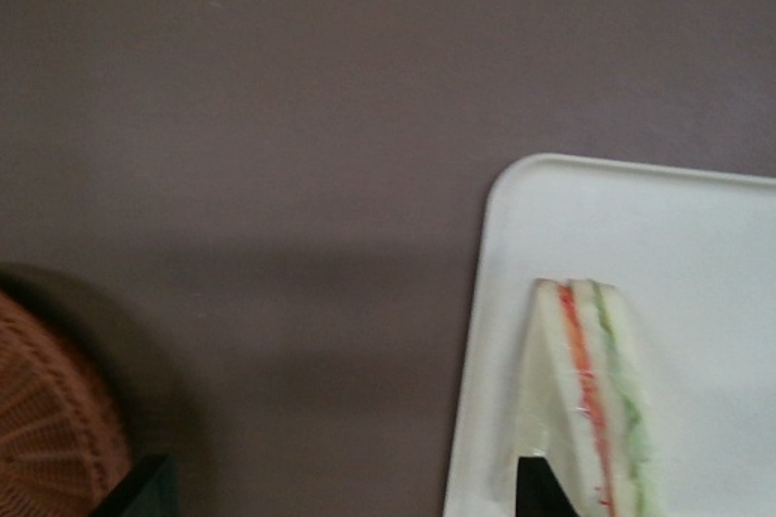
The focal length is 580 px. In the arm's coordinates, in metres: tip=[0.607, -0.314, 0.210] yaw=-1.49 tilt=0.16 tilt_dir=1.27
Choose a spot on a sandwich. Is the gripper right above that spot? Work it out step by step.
Sandwich: pixel (580, 407)
Where the gripper would land: (422, 325)
Offset right in the picture ~ 0.087 m
Offset up in the picture ~ -0.030 m
Picture right, in the arm's axes = (cos(yaw), sin(yaw)) = (cos(-1.49), sin(-1.49)) = (0.081, -0.997)
Picture up, in the arm's axes = (-sin(yaw), cos(yaw)) = (0.997, 0.081)
Move = offset right * picture right + offset up * picture up = 0.087 * (0.081, -0.997) + (-0.030) * (0.997, 0.081) = (-0.023, -0.089) m
Target = tip + move = (0.607, -0.314) + (-0.023, -0.089) = (0.584, -0.403) m
Length of the move = sqrt((-0.023)**2 + (-0.089)**2) = 0.092 m
Lined up (within 0.02 m)? 0.092 >= 0.02, so no
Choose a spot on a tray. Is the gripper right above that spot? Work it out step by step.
Tray: pixel (740, 272)
Where the gripper would land: (422, 325)
Offset right in the picture ~ 0.184 m
Offset up in the picture ~ 0.034 m
Picture right, in the arm's axes = (cos(yaw), sin(yaw)) = (cos(-1.49), sin(-1.49)) = (0.081, -0.997)
Picture up, in the arm's axes = (-sin(yaw), cos(yaw)) = (0.997, 0.081)
Move = offset right * picture right + offset up * picture up = 0.184 * (0.081, -0.997) + 0.034 * (0.997, 0.081) = (0.049, -0.181) m
Target = tip + move = (0.607, -0.314) + (0.049, -0.181) = (0.656, -0.495) m
Length of the move = sqrt(0.049**2 + (-0.181)**2) = 0.188 m
Lined up (within 0.02 m)? 0.188 >= 0.02, so no
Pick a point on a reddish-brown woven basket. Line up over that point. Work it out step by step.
Reddish-brown woven basket: pixel (20, 447)
Where the gripper would land: (422, 325)
Offset right in the picture ~ -0.278 m
Offset up in the picture ~ -0.087 m
Picture right, in the arm's axes = (cos(yaw), sin(yaw)) = (cos(-1.49), sin(-1.49)) = (0.081, -0.997)
Picture up, in the arm's axes = (-sin(yaw), cos(yaw)) = (0.997, 0.081)
Move = offset right * picture right + offset up * picture up = -0.278 * (0.081, -0.997) + (-0.087) * (0.997, 0.081) = (-0.109, 0.270) m
Target = tip + move = (0.607, -0.314) + (-0.109, 0.270) = (0.498, -0.044) m
Length of the move = sqrt((-0.109)**2 + 0.270**2) = 0.291 m
Lined up before moving (within 0.02 m)? 0.291 >= 0.02, so no
